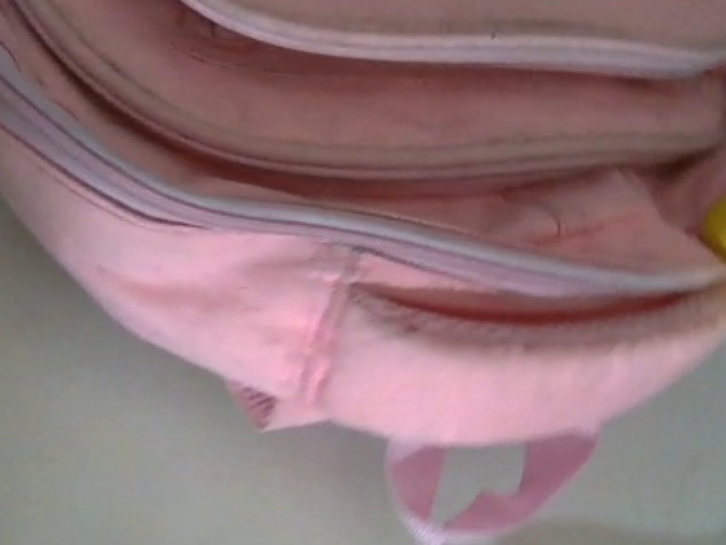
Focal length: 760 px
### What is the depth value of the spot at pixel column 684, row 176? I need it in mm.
248 millimeters

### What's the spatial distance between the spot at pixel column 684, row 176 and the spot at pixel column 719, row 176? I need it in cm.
1.2 centimeters

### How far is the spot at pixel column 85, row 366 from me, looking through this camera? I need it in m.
0.224 meters

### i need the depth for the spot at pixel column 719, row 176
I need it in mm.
247 millimeters

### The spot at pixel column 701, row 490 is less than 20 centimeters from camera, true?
no

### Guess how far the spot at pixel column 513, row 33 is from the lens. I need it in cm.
21.7 centimeters

